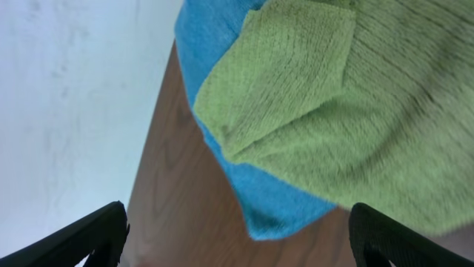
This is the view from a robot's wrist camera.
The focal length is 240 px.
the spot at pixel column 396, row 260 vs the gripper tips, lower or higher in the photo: lower
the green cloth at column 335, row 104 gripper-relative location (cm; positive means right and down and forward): (7.7, -1.4, 10.6)
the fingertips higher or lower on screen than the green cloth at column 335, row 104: lower
